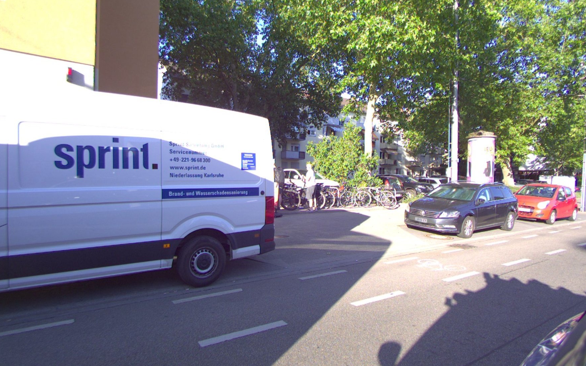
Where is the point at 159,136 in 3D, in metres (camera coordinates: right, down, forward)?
(-1.79, -0.60, 4.36)

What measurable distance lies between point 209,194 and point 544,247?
7968 millimetres

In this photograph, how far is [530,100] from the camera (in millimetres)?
23161

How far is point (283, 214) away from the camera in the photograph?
11.1 metres

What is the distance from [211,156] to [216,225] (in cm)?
96

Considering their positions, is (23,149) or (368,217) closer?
(23,149)

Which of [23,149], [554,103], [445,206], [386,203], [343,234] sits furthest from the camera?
[554,103]

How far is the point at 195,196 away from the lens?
4.59 m

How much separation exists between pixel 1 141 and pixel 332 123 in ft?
165

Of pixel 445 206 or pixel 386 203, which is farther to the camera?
pixel 386 203

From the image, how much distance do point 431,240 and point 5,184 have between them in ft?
27.7

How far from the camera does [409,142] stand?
174ft

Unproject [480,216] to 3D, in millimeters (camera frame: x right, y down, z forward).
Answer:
(5273, 903, 9516)

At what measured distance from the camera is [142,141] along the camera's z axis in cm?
424

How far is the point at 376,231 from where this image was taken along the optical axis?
29.9 ft

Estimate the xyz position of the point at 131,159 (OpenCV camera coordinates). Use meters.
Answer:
(-2.07, -0.29, 4.16)

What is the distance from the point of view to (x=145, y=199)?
4237 millimetres

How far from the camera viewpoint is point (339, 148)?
17.3m

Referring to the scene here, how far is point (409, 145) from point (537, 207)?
43.1 m

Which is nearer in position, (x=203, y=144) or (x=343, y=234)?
(x=203, y=144)

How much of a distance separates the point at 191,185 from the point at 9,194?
197cm

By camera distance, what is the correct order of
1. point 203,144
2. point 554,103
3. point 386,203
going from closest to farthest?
1. point 203,144
2. point 386,203
3. point 554,103

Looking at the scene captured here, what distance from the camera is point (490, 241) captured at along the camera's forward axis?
8698 mm
